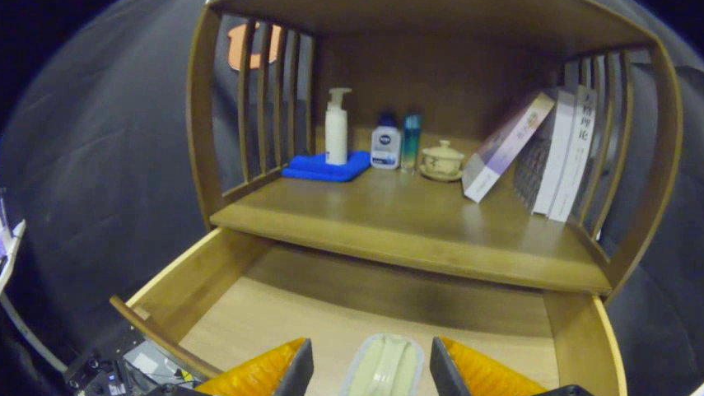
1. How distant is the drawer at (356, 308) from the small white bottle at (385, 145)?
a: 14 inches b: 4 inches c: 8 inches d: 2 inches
a
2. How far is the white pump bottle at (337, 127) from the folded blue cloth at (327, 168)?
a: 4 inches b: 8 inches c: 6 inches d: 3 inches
a
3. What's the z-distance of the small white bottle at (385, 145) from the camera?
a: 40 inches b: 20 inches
b
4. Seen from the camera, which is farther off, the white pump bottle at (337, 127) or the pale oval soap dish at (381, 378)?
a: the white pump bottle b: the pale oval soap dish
a
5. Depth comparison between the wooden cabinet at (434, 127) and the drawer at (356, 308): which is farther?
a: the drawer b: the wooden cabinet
b
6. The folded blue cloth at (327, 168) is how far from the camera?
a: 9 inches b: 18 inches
b
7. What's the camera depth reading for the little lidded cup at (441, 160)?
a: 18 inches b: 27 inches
a
